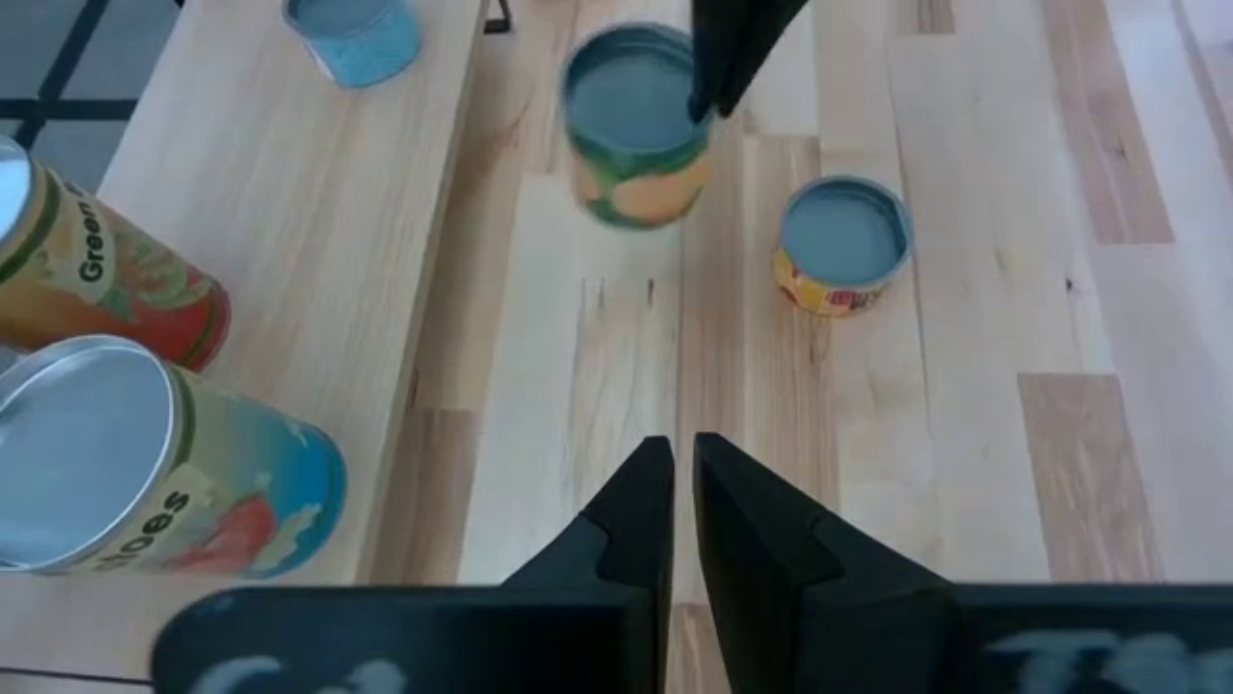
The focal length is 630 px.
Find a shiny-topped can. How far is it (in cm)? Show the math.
Location: (844, 234)
Edge pixels: (826, 315), (860, 179)
Span in pixels = √((860 − 826)² + (315 − 179)²) = 140 px
Physical span ≈ 7.2 cm
Distance from the camera = focal length × physical span / span in pixels = 630 × 7.2 / 140 = 32.4 cm
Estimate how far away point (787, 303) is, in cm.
33.1
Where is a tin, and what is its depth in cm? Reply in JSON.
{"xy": [164, 479], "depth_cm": 17.5}
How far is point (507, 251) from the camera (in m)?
0.36
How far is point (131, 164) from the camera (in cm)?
34.7
